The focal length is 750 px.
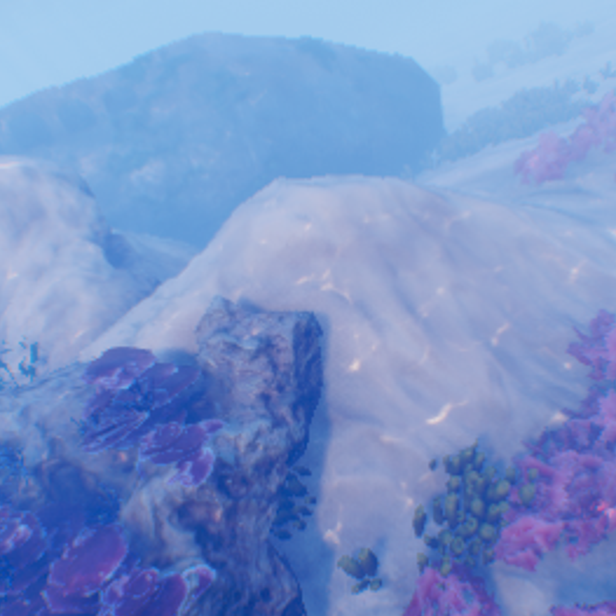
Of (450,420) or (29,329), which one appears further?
(29,329)

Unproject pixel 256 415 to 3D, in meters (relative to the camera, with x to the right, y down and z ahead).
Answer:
(-0.62, 1.33, 8.97)

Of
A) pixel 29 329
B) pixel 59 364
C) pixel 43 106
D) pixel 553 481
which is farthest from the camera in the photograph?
pixel 43 106

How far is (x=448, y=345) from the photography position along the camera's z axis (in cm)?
1056

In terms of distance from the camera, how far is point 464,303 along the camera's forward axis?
10.9m

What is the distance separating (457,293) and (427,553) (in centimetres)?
379

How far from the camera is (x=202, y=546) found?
790 cm

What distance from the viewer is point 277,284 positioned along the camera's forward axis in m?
10.7

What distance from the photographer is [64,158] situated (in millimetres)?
21331

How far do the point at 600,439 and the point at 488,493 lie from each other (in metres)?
1.69

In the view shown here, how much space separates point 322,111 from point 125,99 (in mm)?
5539

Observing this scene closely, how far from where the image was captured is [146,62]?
21631 mm

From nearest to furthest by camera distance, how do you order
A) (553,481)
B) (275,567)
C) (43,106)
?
(275,567)
(553,481)
(43,106)

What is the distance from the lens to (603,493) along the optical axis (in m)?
8.94

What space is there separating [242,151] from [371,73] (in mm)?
4843

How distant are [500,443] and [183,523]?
4488 millimetres

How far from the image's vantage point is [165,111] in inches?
833

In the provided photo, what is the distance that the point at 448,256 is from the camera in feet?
36.8

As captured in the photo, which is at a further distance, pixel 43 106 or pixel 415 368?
pixel 43 106

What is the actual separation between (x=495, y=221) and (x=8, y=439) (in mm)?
8076

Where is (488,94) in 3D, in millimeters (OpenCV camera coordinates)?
(7480, -8672, 31646)

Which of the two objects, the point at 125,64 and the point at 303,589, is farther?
the point at 125,64

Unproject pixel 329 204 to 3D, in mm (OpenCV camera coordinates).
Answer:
(320, -1483, 11271)
